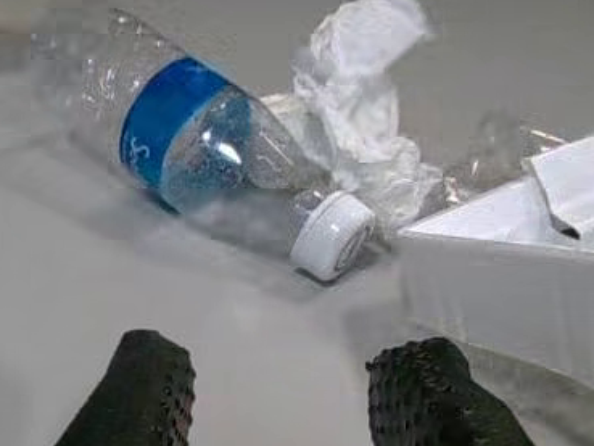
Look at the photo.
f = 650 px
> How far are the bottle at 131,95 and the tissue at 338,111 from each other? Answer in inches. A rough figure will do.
Close to 3 inches.
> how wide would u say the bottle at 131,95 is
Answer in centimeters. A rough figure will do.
Roughly 5 centimeters.
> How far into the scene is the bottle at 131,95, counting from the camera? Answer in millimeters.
About 233 millimeters.
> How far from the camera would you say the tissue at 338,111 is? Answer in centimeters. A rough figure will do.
Somewhere near 22 centimeters.
